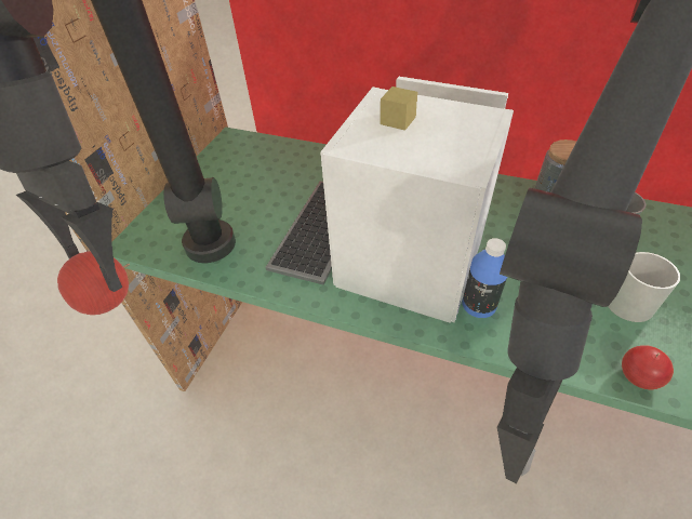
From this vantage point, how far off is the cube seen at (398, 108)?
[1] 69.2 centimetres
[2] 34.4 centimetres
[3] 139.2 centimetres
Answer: 1
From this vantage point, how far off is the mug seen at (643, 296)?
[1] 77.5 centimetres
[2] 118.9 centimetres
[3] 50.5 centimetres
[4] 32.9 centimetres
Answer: 1
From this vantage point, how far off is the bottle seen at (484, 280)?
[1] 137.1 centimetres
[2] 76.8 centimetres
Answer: 2
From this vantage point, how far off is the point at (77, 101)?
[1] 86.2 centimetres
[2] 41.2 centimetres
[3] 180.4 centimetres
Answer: 1
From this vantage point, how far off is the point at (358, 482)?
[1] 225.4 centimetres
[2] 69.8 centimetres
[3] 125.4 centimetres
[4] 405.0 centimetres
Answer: 3
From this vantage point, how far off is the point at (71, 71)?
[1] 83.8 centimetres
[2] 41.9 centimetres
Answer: 1
